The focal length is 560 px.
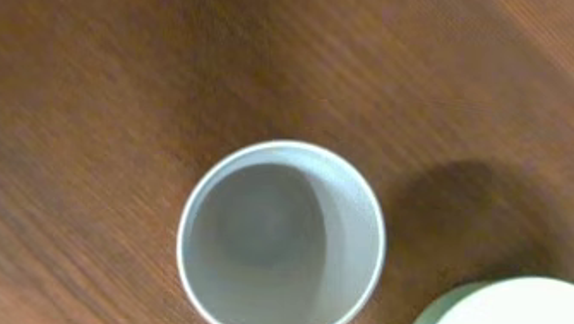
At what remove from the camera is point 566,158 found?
31.7cm

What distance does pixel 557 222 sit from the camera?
12.42 inches

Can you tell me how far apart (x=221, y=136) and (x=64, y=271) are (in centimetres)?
10.5

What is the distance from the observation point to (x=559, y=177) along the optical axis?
0.32 meters

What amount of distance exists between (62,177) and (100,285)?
57mm

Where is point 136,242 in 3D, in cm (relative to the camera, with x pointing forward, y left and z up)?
(28.0, 7.7, -4.1)

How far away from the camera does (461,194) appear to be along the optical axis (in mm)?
307

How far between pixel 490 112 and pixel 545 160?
4.2cm

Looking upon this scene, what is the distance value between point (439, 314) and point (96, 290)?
170 mm

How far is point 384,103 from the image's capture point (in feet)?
0.99

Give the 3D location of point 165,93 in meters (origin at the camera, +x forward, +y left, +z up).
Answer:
(0.284, 0.062, 0.035)

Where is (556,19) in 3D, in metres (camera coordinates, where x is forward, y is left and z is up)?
(0.318, -0.151, 0.079)

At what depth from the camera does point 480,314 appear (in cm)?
30.4

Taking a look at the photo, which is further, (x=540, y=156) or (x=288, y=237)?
(x=540, y=156)

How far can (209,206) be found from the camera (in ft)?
0.93

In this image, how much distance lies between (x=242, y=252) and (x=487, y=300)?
5.40 inches

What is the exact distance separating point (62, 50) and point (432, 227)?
0.21 meters

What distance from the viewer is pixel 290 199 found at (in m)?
0.29

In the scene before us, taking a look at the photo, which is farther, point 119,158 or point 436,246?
point 436,246

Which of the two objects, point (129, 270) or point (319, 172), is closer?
point (319, 172)

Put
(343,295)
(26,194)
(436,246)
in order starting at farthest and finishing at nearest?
(436,246) > (26,194) > (343,295)

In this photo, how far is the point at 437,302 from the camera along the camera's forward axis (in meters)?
0.29

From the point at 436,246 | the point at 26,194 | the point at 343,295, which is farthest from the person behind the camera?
the point at 436,246
